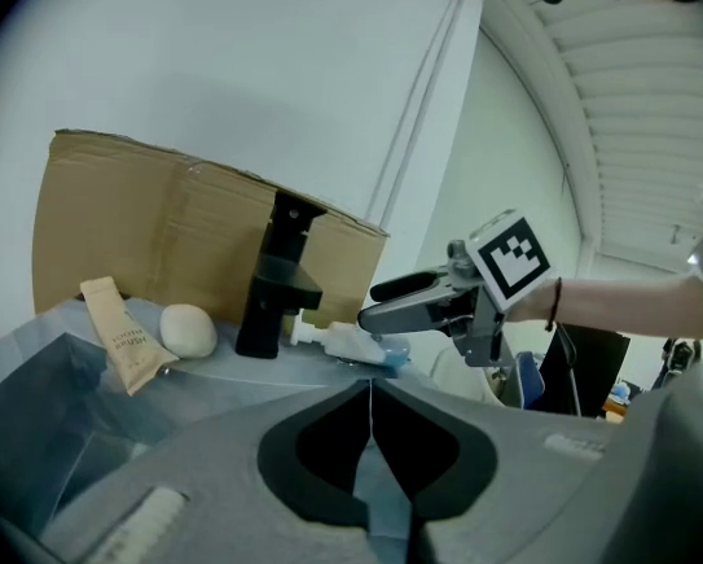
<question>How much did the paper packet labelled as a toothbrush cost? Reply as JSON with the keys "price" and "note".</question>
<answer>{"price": null, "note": "The price can't be told from the photo."}</answer>
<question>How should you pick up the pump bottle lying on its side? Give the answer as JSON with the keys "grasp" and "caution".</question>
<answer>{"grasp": "Close the fingers gently around the body of the bottle", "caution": "Avoid pressing the pump or squeezing hard, as any contents could leak"}</answer>
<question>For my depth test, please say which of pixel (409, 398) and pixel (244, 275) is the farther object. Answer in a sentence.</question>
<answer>In this photo, of pixel (409, 398) and pixel (244, 275), the more distant one is pixel (244, 275).</answer>
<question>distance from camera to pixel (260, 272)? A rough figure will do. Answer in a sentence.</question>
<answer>Seen from the camera, pixel (260, 272) lies at a depth of 10cm.</answer>
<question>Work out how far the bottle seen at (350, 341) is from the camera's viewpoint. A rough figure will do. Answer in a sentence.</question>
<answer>Looking through the camera, the bottle seen at (350, 341) is about 25cm away.</answer>
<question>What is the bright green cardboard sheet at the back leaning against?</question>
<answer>The cardboard is brown, not green; it's by a pale wall.</answer>
